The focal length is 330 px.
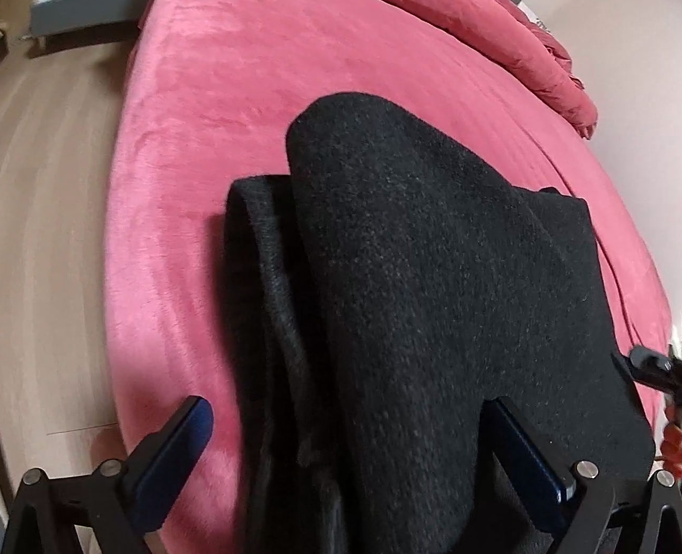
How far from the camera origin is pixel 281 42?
23.9cm

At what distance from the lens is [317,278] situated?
0.315ft

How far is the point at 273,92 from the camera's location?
20.1 cm

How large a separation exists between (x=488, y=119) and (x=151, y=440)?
0.446 m

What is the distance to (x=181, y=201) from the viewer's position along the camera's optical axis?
0.143m

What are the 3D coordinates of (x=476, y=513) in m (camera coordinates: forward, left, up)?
(0.076, -0.043, -0.074)

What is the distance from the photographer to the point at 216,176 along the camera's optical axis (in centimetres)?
15.6

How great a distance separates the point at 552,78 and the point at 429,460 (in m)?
1.284

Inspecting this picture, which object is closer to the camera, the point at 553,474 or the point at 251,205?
the point at 553,474

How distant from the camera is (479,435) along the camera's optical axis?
9.5 cm

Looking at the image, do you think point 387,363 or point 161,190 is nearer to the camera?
point 387,363

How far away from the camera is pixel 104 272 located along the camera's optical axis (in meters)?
0.120

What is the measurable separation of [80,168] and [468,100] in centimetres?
81.4

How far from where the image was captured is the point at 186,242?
13.6cm

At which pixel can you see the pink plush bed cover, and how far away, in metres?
[224, 91], 0.185 metres

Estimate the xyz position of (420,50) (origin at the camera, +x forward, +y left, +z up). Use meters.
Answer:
(0.384, -0.113, 0.334)

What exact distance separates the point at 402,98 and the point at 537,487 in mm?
297

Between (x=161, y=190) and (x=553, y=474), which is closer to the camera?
(x=553, y=474)
